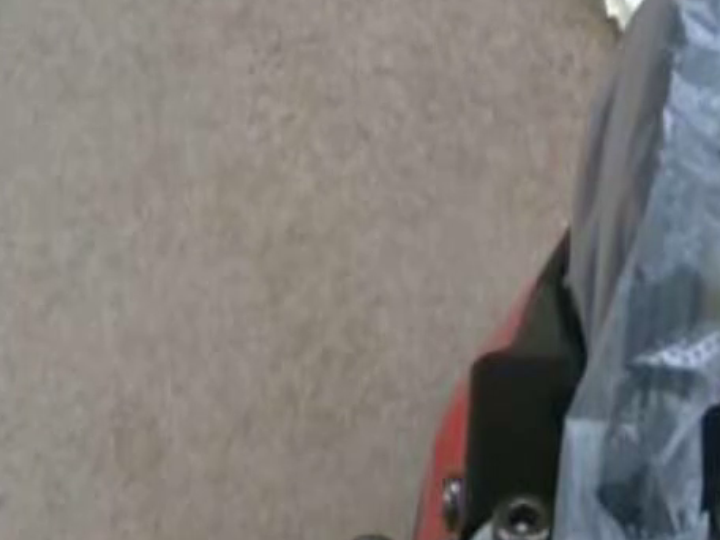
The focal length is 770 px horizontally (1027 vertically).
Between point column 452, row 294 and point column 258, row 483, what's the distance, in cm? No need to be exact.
Roughly 12 cm

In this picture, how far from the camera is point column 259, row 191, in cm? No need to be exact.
Roughly 43 cm

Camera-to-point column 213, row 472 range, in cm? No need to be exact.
Roughly 38 cm

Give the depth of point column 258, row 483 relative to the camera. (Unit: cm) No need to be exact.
Roughly 38 cm

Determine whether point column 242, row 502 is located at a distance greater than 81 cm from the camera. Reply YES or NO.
NO

